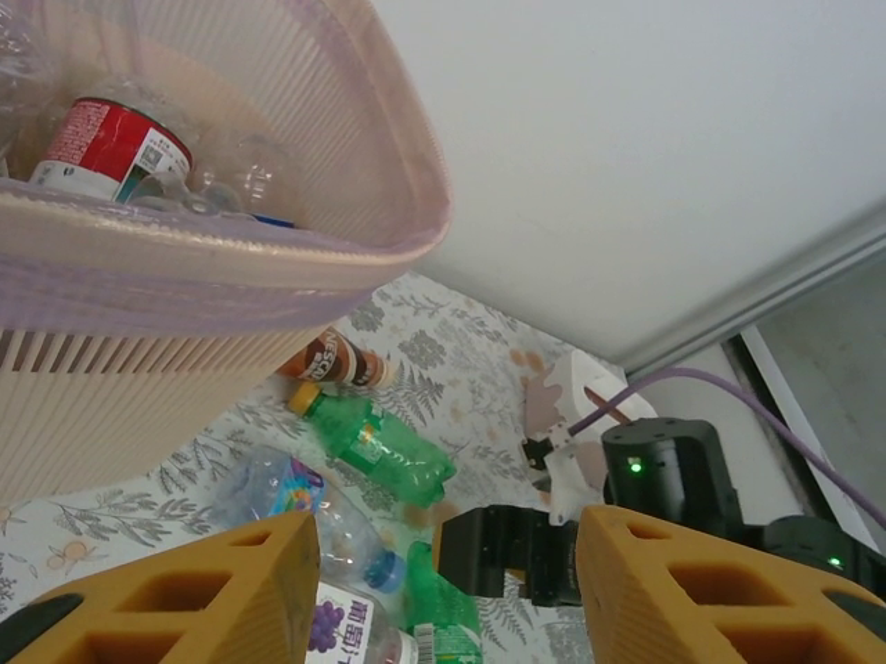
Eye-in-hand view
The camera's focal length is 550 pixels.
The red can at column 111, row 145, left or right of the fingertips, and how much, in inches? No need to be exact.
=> Roughly 7 in left for the red can at column 111, row 145.
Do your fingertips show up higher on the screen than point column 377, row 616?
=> Yes.
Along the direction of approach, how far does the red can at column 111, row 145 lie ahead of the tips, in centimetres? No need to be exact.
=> 21 cm or so.
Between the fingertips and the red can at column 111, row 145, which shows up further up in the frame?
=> In the frame, the red can at column 111, row 145 appears further up.
